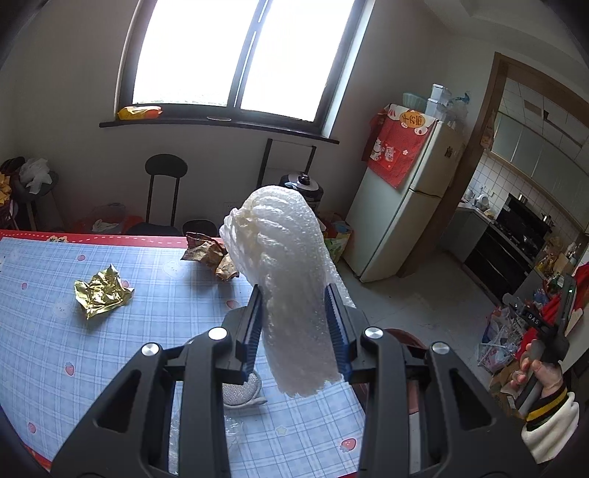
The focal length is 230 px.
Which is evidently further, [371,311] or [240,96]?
[371,311]

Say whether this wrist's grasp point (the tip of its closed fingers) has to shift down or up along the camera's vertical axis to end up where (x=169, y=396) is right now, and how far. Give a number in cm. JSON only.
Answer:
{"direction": "down", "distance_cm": 1.9}

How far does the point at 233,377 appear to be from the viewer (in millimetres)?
62

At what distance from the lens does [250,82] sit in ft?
3.881

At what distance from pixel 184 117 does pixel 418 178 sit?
149.4 cm

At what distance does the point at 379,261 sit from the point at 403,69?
1622 millimetres

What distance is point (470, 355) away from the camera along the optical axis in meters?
1.337

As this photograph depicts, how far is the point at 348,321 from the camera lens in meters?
0.086

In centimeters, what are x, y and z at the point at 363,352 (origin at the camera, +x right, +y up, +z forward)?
(2.4, -4.1, 6.9)

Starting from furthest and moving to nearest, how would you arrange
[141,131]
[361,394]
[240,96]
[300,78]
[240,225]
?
[300,78], [240,96], [141,131], [361,394], [240,225]

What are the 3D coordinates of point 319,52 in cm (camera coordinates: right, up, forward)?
(17.7, 130.6, 122.1)

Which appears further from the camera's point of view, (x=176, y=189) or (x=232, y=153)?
(x=232, y=153)

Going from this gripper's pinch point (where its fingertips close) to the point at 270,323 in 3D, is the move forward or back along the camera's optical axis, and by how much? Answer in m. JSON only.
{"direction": "back", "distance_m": 0.021}

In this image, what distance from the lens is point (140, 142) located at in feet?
3.188

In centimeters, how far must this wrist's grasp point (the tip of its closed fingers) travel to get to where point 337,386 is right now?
33.0

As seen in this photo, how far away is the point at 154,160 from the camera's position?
0.964m

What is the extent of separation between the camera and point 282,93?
134.3 centimetres

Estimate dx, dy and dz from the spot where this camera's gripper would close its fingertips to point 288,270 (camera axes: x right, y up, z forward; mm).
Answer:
(-3, 17, -16)

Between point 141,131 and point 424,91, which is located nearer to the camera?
point 141,131

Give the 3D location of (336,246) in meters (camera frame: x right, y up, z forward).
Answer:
(0.321, -0.081, 1.745)

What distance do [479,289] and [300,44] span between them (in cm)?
341.1

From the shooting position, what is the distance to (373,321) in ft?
4.918

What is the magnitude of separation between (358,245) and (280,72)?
1.439 meters

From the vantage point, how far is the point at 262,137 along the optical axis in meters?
1.332

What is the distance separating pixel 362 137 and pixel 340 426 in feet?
5.946

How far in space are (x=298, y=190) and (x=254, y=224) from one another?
116.0cm

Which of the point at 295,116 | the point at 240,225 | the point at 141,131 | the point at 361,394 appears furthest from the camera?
the point at 295,116
